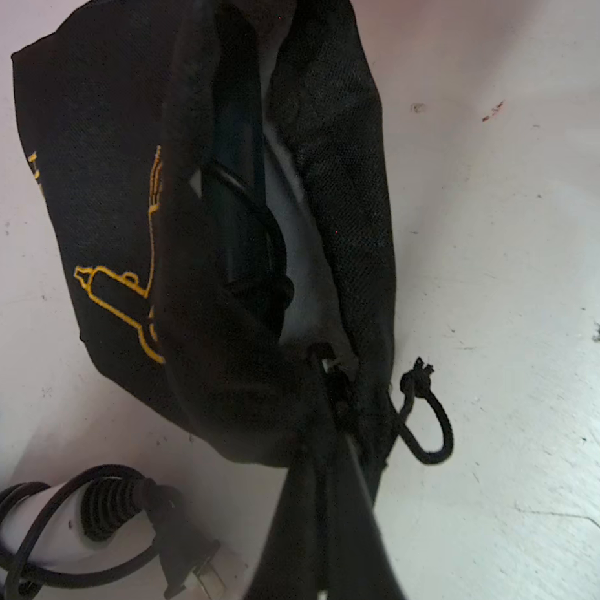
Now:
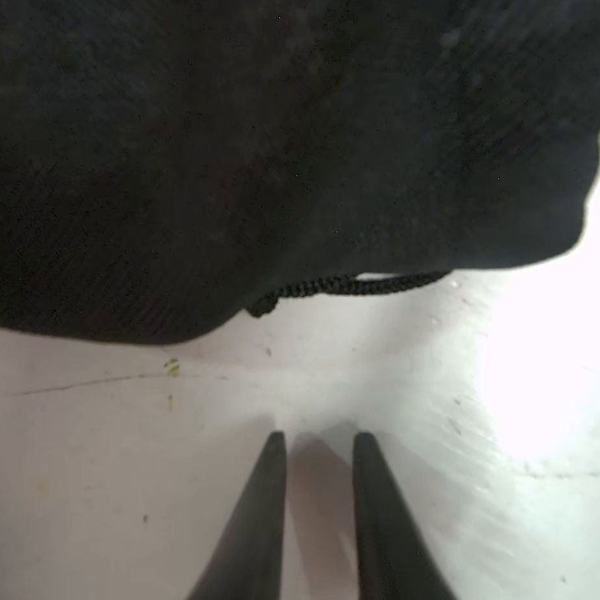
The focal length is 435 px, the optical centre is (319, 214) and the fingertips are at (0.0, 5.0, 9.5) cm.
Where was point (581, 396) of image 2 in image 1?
[545, 468]
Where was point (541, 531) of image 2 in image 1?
[524, 542]
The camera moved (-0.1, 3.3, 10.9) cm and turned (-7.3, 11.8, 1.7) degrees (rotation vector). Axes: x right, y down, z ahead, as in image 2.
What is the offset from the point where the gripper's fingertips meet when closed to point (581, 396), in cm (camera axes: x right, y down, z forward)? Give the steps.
Same point in image 1: (545, 468)
Lens distortion: small
Without the rotation = (545, 468) rotated by (7.3, -11.8, -1.7) degrees = (437, 378)
Disparity in x = 437 - 581 = -144 px
Pixels from centre = 437 - 319 = 118 px
Depth = (focal length * move right - pixels from centre * move ahead) / disparity = (435 * (-0.1) - 118 * 10.9) / (-144) = (-43.5 - 1286.2) / (-144) = -1329.7 / (-144) = 9.2 cm
Right of the camera: about 5.6 cm
Down from the camera: about 3.6 cm
Offset = (right, down, depth) - fingertips = (5.6, 3.6, 9.2) - (0.0, 5.0, 9.5) = (5.6, -1.4, -0.3) cm
If I closed now, would that point be between the fingertips? no
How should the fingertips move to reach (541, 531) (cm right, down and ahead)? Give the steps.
Same point in image 1: (524, 542)
Lens distortion: small
Without the rotation = (524, 542) rotated by (7.3, -11.8, -1.7) degrees = (419, 440)
Disparity in x = 419 - 541 = -122 px
Pixels from centre = 419 - 319 = 100 px
Depth = (focal length * move right - pixels from centre * move ahead) / disparity = (435 * (-0.1) - 100 * 10.9) / (-122) = (-43.5 - 1090) / (-122) = -1133.5 / (-122) = 9.3 cm
Right of the camera: about 4.7 cm
Down from the camera: about 6.3 cm
Offset = (right, down, depth) - fingertips = (4.7, 6.3, 9.3) - (0.0, 5.0, 9.5) = (4.7, 1.3, -0.2) cm
If I closed now, would that point be between the fingertips? maybe
